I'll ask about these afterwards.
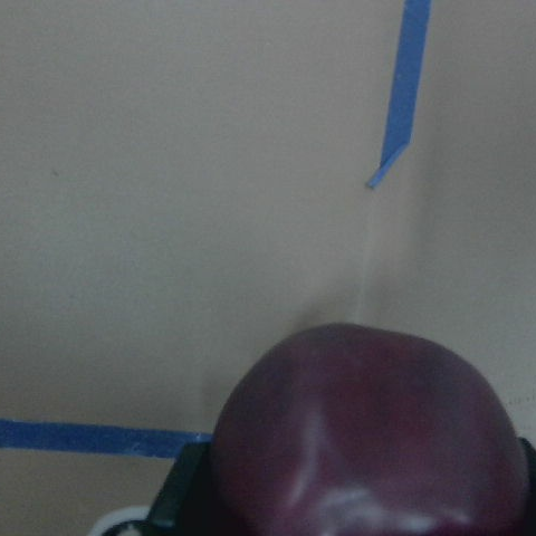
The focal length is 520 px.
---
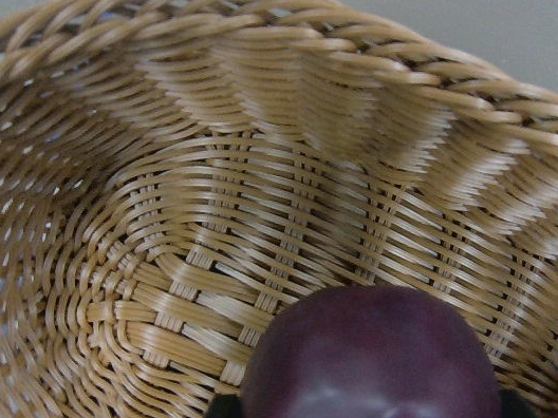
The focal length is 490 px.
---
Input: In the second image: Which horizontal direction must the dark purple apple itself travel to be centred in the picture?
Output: left
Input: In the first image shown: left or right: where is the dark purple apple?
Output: right
